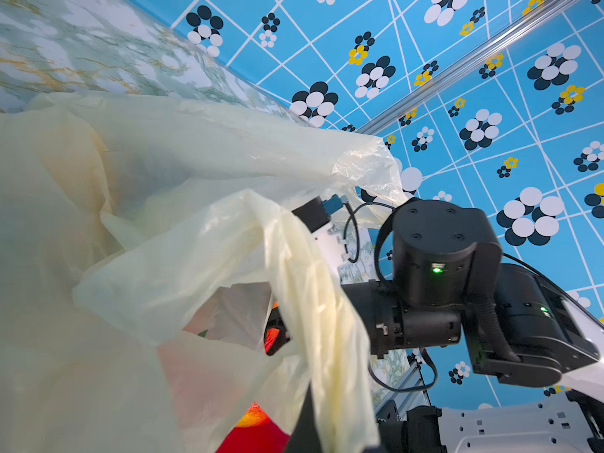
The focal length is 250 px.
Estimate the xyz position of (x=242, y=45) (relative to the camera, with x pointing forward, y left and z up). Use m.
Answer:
(0.554, 0.128, 0.375)

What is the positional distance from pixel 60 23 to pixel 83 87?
0.08 m

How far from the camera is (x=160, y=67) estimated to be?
42.5 cm

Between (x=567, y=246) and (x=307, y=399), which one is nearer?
(x=307, y=399)

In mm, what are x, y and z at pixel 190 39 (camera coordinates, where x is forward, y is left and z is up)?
(524, 223, 358)

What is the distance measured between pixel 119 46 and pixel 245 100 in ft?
0.75

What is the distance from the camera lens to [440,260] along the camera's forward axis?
0.518 feet

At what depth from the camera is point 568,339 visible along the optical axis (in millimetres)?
166

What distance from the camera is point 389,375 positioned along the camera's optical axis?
622mm

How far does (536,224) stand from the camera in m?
0.58

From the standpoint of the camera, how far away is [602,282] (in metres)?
0.50

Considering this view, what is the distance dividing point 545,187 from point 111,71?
903 millimetres

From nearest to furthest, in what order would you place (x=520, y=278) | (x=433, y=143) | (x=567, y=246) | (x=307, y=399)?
(x=307, y=399) < (x=520, y=278) < (x=567, y=246) < (x=433, y=143)

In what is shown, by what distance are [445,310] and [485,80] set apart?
2.600 feet

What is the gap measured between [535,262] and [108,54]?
0.93 m

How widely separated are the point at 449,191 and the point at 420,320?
650 mm

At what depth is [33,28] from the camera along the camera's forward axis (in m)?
0.31

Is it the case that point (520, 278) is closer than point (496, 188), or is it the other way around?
point (520, 278)

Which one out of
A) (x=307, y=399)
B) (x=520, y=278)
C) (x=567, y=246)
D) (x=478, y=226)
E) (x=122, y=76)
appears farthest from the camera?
(x=567, y=246)

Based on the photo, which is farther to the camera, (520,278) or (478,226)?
(520,278)

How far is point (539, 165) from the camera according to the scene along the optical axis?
0.58 m

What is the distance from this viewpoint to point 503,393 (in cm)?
61.1

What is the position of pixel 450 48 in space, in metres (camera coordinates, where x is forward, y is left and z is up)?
(0.650, -0.426, 0.477)
